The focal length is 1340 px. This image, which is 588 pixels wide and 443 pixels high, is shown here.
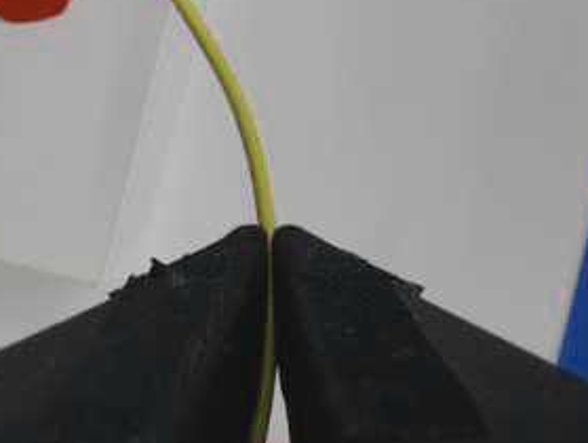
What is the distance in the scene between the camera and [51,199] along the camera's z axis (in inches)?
9.12

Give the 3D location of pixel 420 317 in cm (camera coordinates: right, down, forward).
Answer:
(1.1, 0.8, 11.5)

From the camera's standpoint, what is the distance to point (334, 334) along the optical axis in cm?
10.9

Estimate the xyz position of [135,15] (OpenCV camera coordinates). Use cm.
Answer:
(-2.8, -3.6, 23.3)

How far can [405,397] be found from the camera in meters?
0.09

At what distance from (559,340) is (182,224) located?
0.08 m

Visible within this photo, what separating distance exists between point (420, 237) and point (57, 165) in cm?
7.5

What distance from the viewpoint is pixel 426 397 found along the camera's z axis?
0.297 ft

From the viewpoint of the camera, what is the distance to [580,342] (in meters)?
0.27

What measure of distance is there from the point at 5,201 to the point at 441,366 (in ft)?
0.48

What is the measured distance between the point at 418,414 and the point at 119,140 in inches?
6.06

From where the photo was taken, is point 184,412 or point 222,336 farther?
point 222,336

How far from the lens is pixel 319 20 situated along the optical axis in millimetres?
260

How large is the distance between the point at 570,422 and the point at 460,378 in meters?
0.01

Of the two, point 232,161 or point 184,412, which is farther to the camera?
point 232,161

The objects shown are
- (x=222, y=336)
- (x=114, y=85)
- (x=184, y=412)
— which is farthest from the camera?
(x=114, y=85)

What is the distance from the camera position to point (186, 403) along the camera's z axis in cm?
9.2

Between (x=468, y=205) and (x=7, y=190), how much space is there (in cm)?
9.1

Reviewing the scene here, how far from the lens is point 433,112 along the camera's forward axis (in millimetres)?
264

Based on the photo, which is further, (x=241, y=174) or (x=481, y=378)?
(x=241, y=174)

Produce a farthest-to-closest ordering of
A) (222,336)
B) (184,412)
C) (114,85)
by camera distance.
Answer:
(114,85) → (222,336) → (184,412)

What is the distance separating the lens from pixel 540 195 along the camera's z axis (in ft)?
0.88

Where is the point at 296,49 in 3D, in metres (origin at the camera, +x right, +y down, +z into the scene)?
(0.000, -0.033, 0.260)
